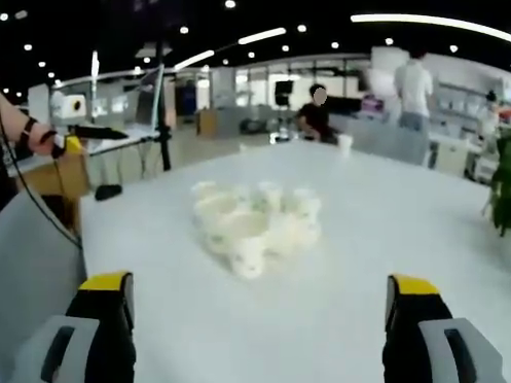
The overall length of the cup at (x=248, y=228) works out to 0.105 m.
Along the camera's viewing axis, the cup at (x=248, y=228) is 0.351 m out.
